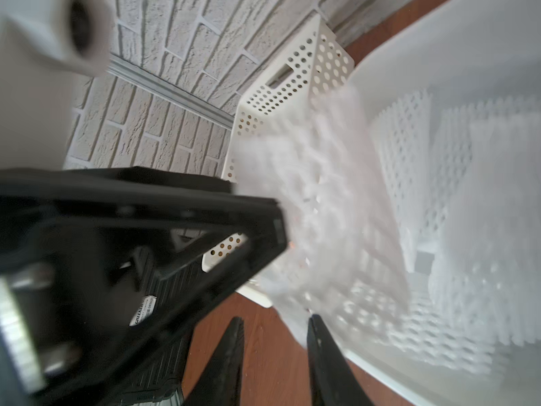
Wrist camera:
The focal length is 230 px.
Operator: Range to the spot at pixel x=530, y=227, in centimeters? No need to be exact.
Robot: 13 cm.
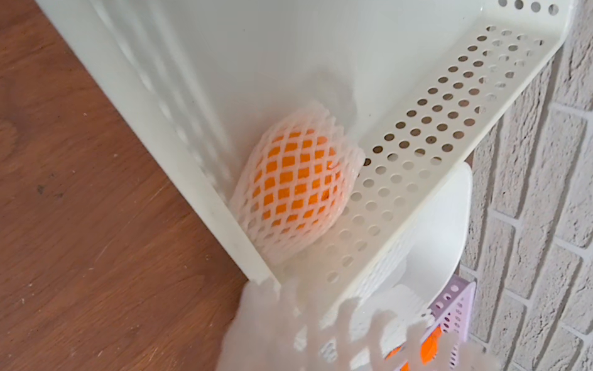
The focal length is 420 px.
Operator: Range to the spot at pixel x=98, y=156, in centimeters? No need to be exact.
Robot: 23 cm.
